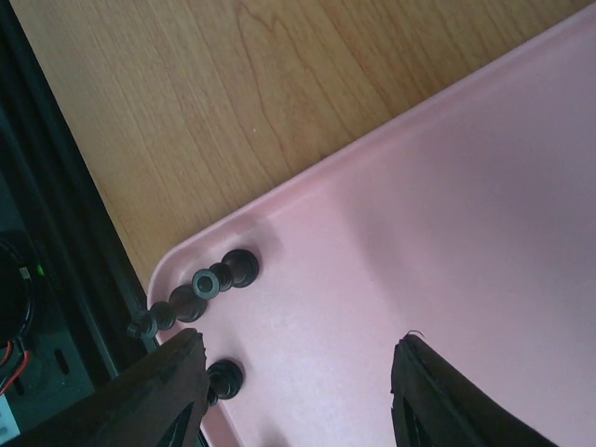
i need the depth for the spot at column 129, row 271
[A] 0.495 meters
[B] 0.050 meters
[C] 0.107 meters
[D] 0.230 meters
[D]
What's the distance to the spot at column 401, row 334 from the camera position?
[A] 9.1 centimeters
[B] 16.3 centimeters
[B]
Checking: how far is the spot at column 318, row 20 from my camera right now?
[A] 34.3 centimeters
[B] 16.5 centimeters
[B]
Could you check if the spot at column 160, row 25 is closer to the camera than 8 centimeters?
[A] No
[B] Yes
[A]
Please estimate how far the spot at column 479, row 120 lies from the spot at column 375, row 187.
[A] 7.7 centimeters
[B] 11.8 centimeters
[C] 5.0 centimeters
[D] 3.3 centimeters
[C]
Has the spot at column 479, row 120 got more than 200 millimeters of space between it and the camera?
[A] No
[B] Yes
[A]
